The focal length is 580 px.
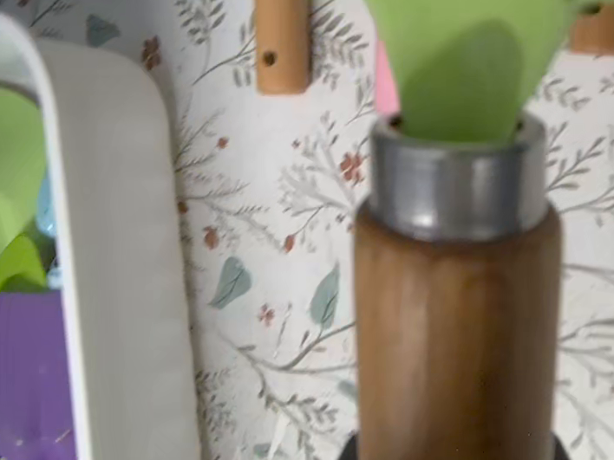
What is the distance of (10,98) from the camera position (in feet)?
1.299

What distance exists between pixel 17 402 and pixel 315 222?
0.186m

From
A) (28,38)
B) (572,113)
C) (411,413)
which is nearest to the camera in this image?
(411,413)

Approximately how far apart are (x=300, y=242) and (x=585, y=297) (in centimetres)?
13.6

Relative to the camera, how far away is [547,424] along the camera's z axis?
62 millimetres

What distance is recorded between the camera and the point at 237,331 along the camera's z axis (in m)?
0.325

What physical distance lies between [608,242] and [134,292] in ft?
0.695

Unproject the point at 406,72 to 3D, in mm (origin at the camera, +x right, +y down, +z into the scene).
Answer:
(10, -15, 60)

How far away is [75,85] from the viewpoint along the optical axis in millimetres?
280

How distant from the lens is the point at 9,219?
0.393 metres

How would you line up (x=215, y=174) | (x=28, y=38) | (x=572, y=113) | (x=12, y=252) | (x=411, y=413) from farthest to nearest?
1. (x=12, y=252)
2. (x=215, y=174)
3. (x=28, y=38)
4. (x=572, y=113)
5. (x=411, y=413)

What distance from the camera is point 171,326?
1.066ft

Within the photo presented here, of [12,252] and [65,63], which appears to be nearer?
[65,63]

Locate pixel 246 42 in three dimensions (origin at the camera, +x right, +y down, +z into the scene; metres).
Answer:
(-0.028, -0.087, 0.294)

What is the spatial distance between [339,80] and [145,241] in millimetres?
118

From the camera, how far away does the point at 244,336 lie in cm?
32.2

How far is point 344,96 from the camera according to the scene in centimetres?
26.1

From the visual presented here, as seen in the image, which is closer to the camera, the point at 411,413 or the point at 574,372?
the point at 411,413

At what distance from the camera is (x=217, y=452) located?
0.346 meters

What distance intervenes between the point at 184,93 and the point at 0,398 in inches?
6.89

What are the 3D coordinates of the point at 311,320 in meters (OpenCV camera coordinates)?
(0.005, 0.038, 0.292)

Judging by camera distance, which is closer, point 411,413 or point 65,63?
point 411,413

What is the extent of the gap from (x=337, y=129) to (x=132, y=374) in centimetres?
13.6
